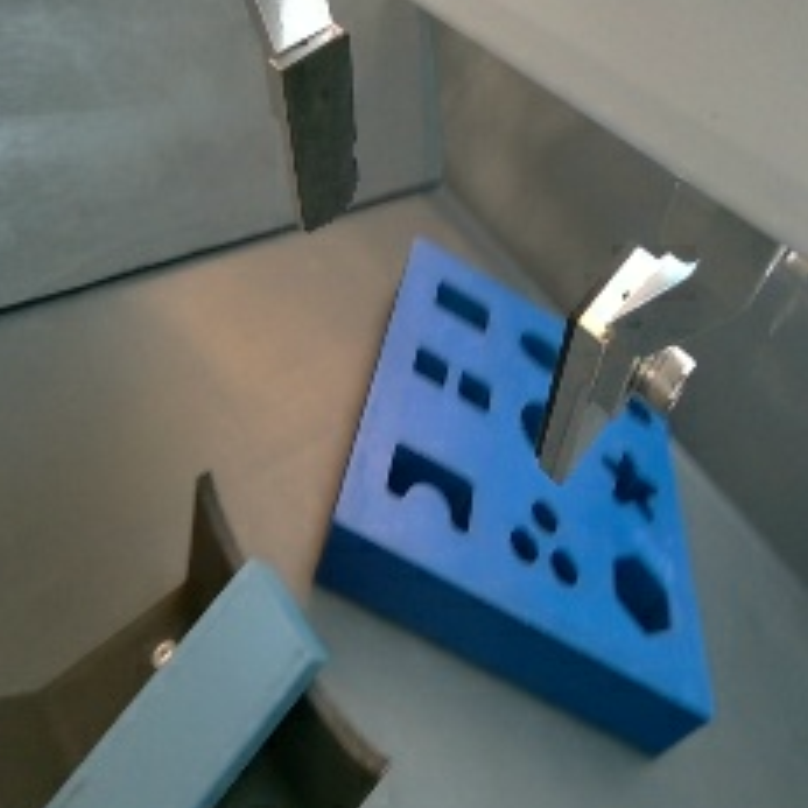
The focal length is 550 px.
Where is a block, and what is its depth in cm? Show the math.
Location: (229, 683)
Opposite edges: (142, 694), (237, 771)
Size in pixels = √((237 - 142)² + (771 - 694)²) = 122 px
Physical size ≈ 4.3 cm
Distance = focal length · physical size / size in pixels = 550 · 4.3 / 122 = 19.4 cm
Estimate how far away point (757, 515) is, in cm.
49.1
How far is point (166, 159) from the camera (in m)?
0.396
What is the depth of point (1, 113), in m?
0.325
